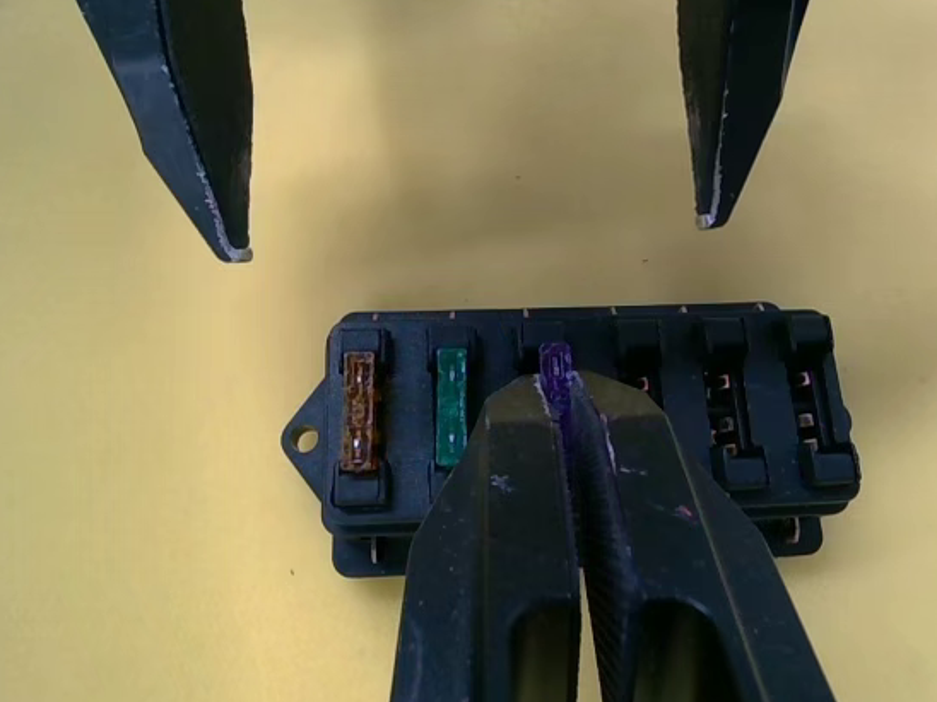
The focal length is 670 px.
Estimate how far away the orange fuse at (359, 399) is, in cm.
11.6
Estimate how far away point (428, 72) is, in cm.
15.3
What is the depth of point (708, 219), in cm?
10.2
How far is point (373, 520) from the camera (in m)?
0.110
